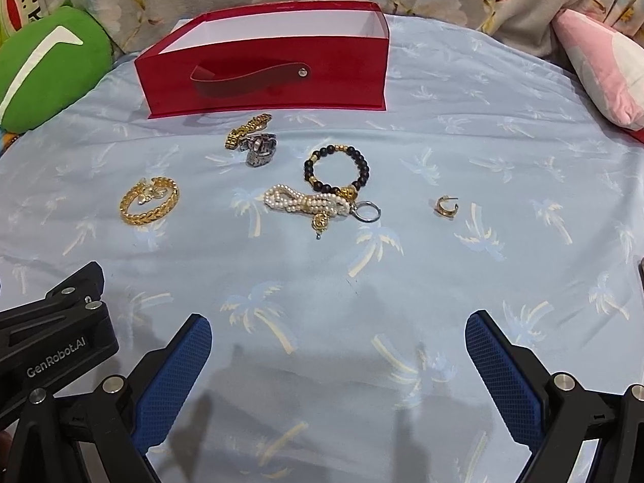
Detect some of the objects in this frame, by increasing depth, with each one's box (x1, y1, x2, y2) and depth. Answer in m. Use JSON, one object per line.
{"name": "black bead bracelet", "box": [304, 145, 369, 202], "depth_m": 0.250}
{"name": "gold chain bracelet", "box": [120, 177, 180, 226], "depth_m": 0.261}
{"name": "silver metal jewelry", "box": [239, 133, 277, 167], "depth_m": 0.288}
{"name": "red box", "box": [135, 1, 389, 118], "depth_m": 0.306}
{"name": "gold chain bracelet", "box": [225, 113, 272, 150], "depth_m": 0.326}

